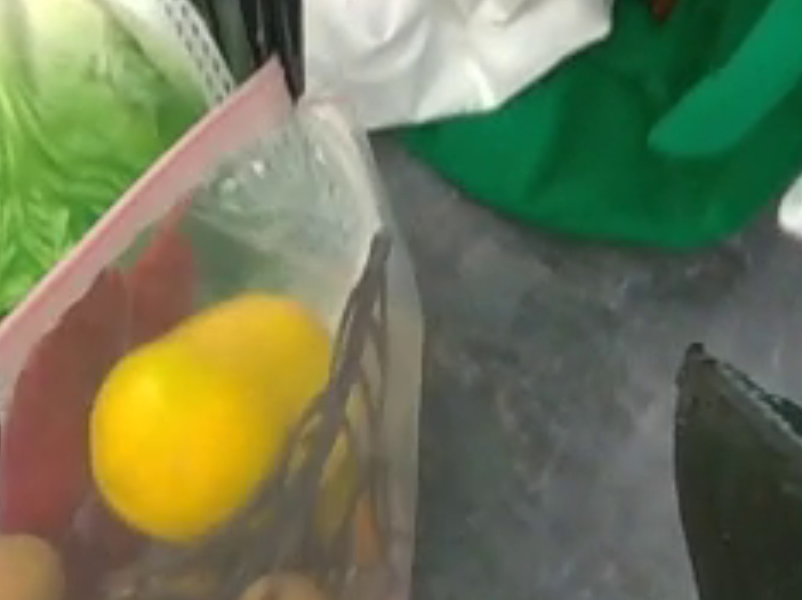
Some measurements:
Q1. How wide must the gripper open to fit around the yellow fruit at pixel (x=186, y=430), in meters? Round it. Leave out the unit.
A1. 0.05

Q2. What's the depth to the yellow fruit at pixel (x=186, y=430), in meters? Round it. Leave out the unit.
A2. 0.33

